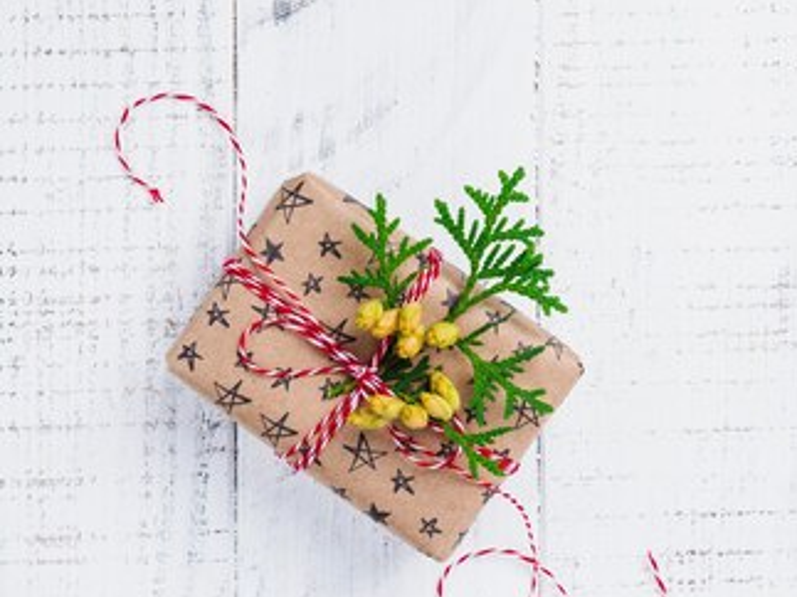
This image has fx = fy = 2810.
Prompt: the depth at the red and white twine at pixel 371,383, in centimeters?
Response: 105.7 cm

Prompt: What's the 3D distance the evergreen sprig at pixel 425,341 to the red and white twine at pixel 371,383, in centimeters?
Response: 2.6 cm

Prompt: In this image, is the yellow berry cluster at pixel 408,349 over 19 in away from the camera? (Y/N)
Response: Y

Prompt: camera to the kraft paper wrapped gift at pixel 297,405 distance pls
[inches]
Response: 42.0 in

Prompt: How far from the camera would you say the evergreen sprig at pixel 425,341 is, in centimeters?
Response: 106.3 cm

